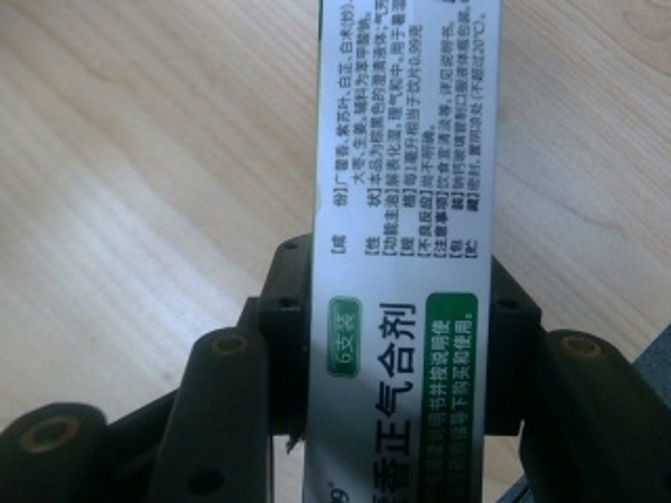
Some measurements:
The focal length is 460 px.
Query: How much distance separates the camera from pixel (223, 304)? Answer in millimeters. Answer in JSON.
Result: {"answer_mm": 178}
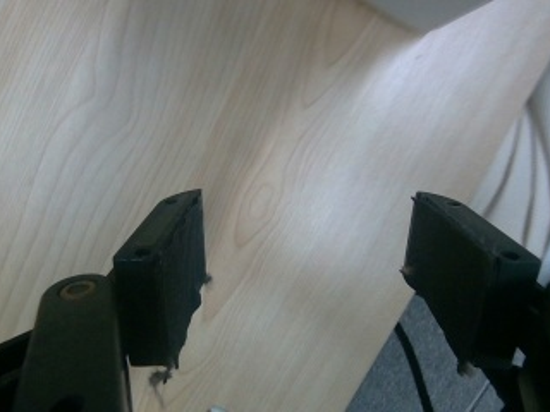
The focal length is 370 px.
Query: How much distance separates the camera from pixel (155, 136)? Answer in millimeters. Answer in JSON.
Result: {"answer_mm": 230}
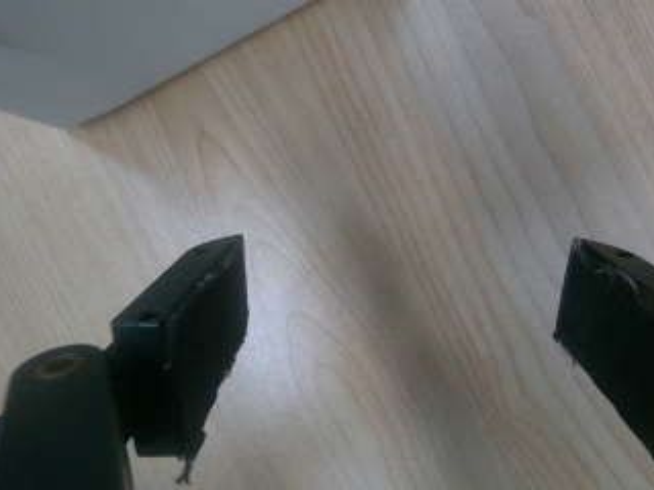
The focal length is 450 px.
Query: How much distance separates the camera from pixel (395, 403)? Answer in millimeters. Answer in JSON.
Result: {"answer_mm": 166}
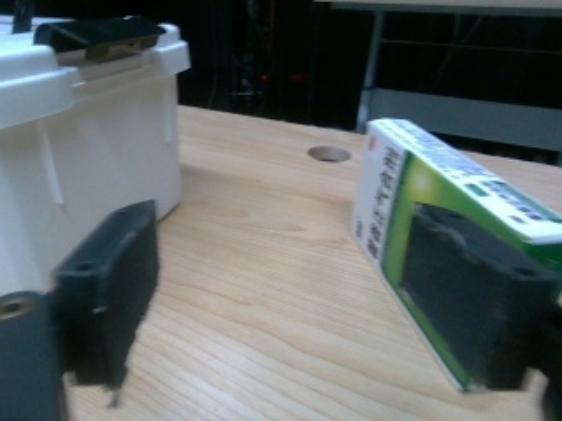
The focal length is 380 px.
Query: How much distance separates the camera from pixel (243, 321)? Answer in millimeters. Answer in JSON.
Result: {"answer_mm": 222}
